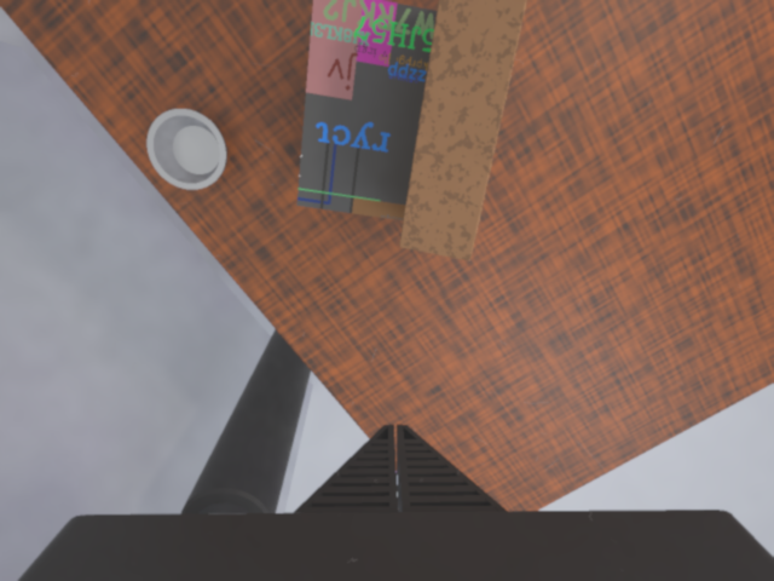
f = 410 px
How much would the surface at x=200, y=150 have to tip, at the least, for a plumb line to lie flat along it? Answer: Approx. 90°.
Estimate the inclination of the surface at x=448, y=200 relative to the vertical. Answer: Approx. 73°.
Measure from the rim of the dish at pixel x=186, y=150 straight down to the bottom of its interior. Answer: Approx. 2 cm.
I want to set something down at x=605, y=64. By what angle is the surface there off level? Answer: Approx. 0°.
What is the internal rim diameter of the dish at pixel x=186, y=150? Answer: Approx. 5 cm.
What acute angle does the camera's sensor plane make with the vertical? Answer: Approx. 71°.
